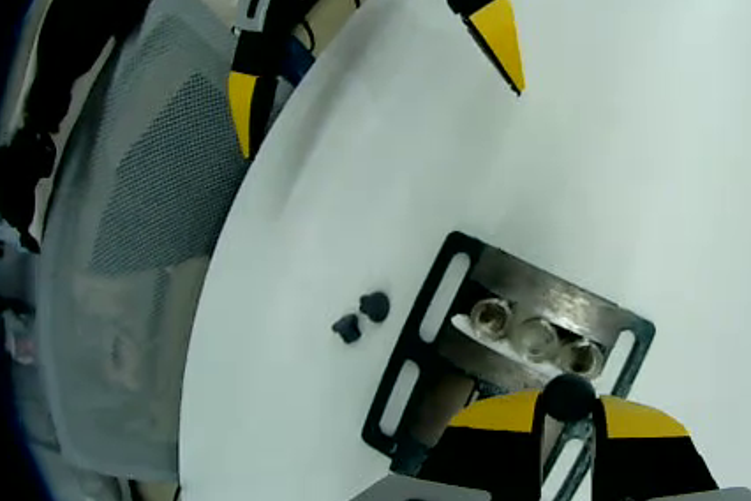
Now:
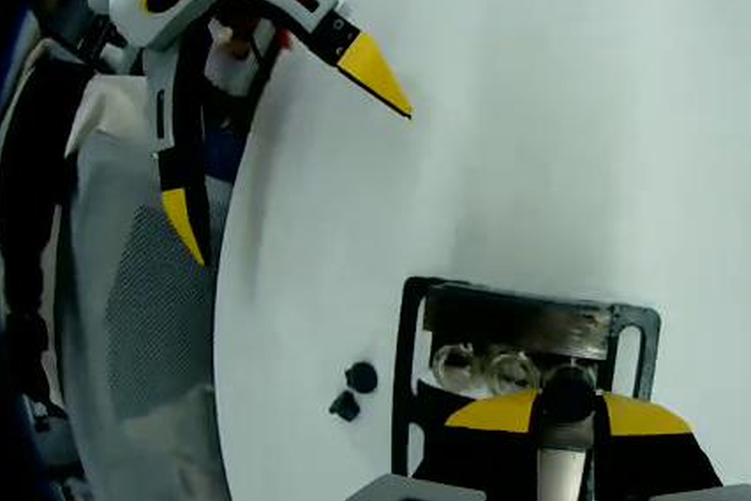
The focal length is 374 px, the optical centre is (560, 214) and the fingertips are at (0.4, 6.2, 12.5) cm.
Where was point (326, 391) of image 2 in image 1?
[334, 309]
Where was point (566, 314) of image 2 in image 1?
[589, 302]
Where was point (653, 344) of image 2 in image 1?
[643, 350]
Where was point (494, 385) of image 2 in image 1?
[518, 346]
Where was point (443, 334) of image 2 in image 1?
[482, 290]
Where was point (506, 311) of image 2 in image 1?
[540, 284]
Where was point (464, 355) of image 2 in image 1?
[501, 312]
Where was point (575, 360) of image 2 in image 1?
[589, 341]
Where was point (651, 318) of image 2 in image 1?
[648, 328]
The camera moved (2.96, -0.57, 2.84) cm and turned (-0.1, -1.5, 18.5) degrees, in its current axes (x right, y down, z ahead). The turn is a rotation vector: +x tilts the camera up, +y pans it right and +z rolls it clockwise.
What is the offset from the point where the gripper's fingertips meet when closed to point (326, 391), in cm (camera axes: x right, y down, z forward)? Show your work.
In image 1: (334, 309)
Lens distortion: too large to triangulate
Estimated depth ~ 17.8 cm
Right of the camera ~ -14.4 cm
Down from the camera ~ 10.9 cm
Offset = (right, down, depth) - fingertips = (-14.4, 10.9, 17.8) - (0.4, 6.2, 12.5) = (-14.8, 4.7, 5.3) cm
Between the fingers? no
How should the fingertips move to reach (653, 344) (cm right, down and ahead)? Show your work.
In image 1: (643, 350)
Lens distortion: too large to triangulate
Estimated depth ~ 17.5 cm
Right of the camera ~ 4.6 cm
Down from the camera ~ 6.5 cm
Offset = (right, down, depth) - fingertips = (4.6, 6.5, 17.5) - (0.4, 6.2, 12.5) = (4.2, 0.3, 5.0) cm
Between the fingers? no
